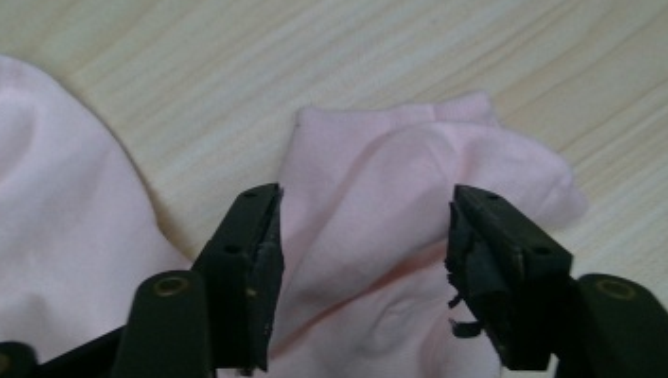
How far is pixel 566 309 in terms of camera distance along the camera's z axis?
0.228 ft

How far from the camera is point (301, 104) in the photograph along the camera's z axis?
0.462ft

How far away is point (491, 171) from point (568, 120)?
0.165ft

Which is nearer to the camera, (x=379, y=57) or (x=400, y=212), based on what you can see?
(x=400, y=212)

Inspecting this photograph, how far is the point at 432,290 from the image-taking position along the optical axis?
0.109 meters

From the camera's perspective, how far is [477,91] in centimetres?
14.1

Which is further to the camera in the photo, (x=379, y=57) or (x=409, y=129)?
(x=379, y=57)

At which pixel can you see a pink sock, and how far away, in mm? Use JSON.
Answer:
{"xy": [385, 244], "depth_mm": 103}

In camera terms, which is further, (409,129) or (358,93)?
(358,93)

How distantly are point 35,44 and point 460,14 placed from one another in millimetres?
151

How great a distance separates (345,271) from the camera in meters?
0.102

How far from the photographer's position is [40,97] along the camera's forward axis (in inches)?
5.51

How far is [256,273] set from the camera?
0.242ft

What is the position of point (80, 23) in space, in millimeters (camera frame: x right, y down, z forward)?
(-90, -59, 146)

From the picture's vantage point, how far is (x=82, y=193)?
135 mm

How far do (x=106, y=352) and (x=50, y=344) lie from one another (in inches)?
3.32

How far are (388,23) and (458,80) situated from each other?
0.032m

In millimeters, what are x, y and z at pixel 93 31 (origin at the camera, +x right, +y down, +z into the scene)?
(-85, -56, 145)
